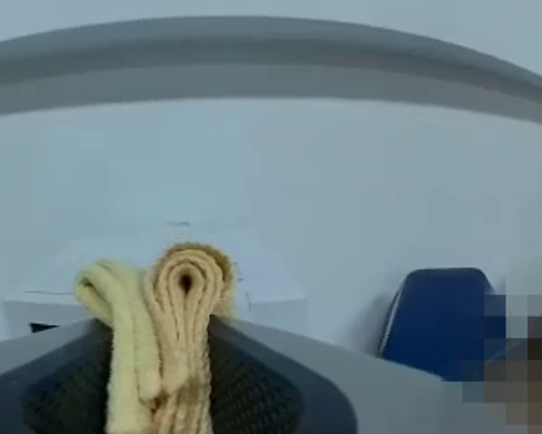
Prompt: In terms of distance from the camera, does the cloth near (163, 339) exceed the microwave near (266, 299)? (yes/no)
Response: no

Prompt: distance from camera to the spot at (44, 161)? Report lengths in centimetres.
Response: 56.5 centimetres

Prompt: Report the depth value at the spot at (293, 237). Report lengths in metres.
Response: 0.837 metres

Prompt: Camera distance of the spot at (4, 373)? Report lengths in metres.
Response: 0.041 metres

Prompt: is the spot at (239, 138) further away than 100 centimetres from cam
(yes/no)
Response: no

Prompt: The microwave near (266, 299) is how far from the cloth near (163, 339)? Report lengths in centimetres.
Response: 28.5 centimetres

